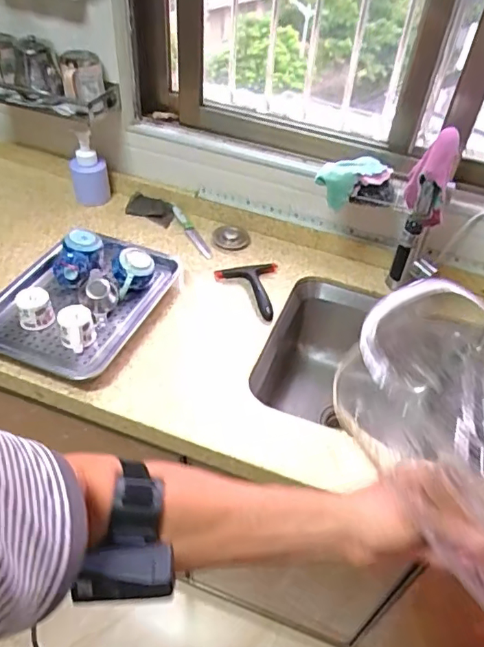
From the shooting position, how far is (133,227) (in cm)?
120.4

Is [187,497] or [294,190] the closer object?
[187,497]

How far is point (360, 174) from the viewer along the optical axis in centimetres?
93.3

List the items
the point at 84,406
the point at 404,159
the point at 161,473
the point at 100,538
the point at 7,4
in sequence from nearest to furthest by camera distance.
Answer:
the point at 100,538 < the point at 161,473 < the point at 84,406 < the point at 404,159 < the point at 7,4

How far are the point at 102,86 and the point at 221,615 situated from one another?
1.296m

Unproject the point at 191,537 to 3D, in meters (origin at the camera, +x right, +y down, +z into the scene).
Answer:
(-0.039, 0.165, 0.387)

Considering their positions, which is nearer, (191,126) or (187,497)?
(187,497)

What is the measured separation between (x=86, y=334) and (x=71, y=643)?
2.803 ft

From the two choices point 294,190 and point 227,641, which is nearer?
point 294,190

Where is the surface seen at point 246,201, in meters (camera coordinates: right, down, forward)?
(0.012, -0.281, 1.180)

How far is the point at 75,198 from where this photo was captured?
1264mm

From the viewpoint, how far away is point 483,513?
42.2 centimetres

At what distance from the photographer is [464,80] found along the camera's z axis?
0.908m

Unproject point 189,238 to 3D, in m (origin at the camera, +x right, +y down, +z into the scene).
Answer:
(-0.119, -0.195, 1.174)

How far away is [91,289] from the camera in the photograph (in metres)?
0.925

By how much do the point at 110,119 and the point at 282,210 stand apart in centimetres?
43.5

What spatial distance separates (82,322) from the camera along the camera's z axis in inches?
34.39

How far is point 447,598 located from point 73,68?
141.8 cm

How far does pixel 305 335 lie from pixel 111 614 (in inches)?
33.56

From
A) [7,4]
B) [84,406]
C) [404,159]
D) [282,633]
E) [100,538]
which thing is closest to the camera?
[100,538]

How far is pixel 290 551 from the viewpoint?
401 mm

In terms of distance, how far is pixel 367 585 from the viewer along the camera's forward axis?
1189mm

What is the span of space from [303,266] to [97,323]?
1.543ft
